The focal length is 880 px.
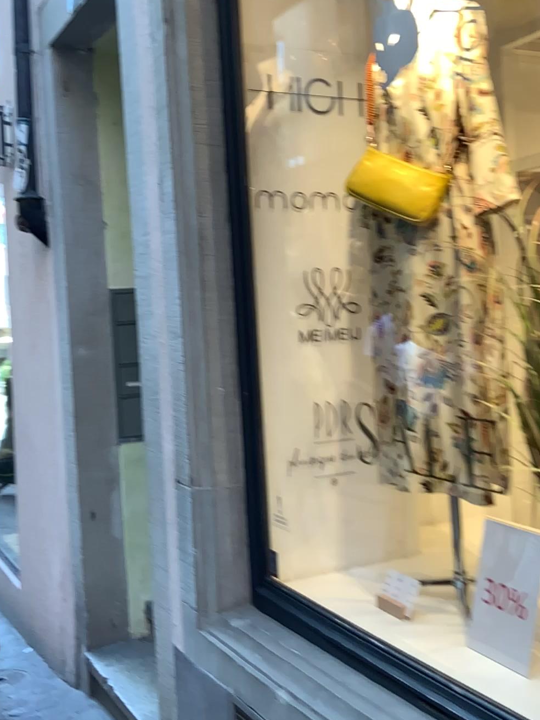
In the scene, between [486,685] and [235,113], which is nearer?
[486,685]

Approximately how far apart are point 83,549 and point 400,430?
1945 millimetres

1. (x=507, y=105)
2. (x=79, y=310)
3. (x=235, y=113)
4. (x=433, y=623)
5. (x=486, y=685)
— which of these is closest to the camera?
(x=486, y=685)

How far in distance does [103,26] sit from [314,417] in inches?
71.5

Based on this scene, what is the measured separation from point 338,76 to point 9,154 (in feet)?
7.82

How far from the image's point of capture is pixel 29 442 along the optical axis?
422 cm

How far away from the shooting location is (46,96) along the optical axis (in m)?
3.67

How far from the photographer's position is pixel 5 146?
4503 mm

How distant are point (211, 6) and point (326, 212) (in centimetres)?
69

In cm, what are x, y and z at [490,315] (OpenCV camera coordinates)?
(56, -11, 221)

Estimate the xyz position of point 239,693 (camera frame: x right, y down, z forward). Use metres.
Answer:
(-0.08, 0.85, 2.29)

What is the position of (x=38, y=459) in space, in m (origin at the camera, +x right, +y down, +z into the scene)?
(-1.08, 0.46, 4.15)

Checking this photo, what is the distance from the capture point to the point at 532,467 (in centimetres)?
223

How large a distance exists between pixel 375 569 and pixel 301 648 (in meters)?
0.58

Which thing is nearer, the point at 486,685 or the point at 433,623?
the point at 486,685

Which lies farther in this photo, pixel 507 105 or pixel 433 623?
pixel 507 105

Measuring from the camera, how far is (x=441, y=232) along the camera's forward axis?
225 cm

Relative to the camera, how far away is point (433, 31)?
2224 millimetres

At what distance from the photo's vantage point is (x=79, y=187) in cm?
366

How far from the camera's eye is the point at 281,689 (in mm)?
2102

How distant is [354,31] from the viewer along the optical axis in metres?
2.65

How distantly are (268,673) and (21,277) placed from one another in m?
2.73

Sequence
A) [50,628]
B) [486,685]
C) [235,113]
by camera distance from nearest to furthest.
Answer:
[486,685] < [235,113] < [50,628]
